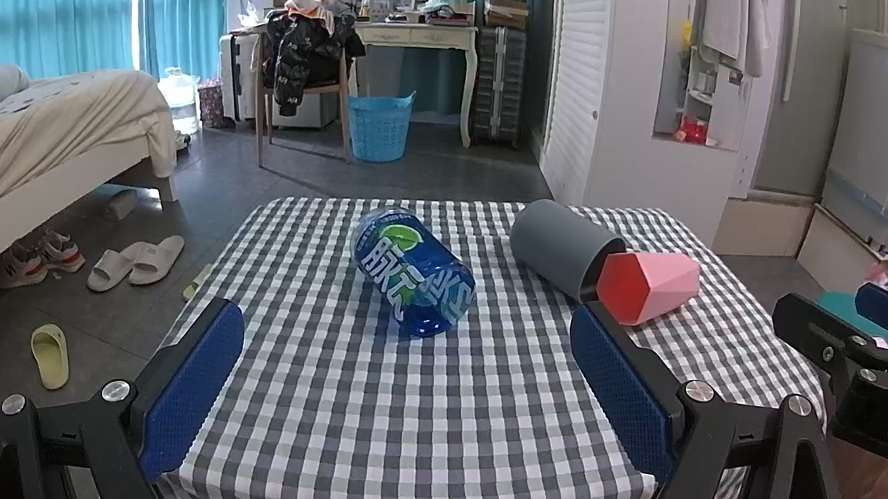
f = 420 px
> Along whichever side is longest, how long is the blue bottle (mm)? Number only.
118
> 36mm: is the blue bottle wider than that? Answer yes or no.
Yes
